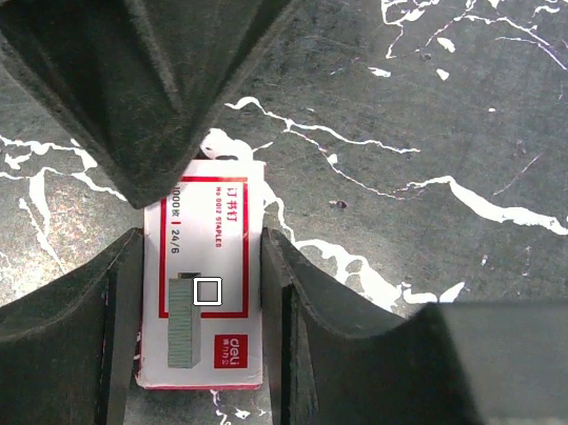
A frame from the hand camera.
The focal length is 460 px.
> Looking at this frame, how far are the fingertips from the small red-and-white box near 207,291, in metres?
0.019 m
